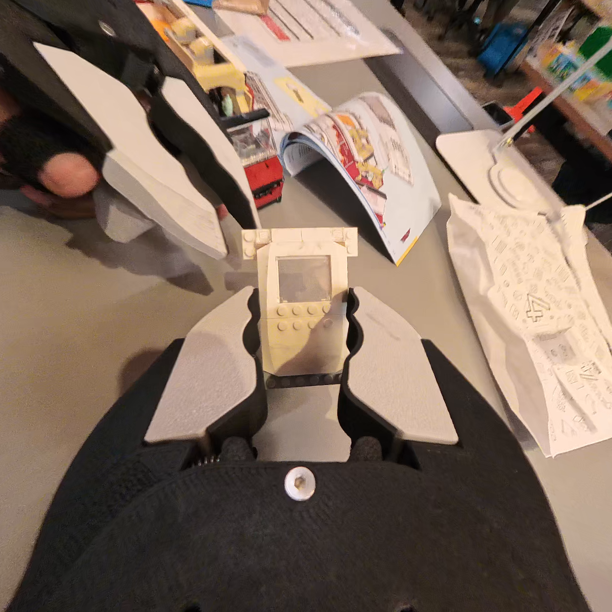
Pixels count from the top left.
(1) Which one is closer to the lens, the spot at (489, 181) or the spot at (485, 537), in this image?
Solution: The spot at (485, 537).
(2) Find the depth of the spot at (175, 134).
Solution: Roughly 5.3 inches.
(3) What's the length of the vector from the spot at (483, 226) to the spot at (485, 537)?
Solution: Roughly 12.2 inches.
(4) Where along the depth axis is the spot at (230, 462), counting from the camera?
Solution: Roughly 2.2 inches.
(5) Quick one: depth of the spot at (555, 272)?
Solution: Roughly 12.2 inches.
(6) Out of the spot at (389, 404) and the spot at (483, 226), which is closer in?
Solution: The spot at (389, 404).
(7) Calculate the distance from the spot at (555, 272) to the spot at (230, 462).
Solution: Roughly 16.3 inches.
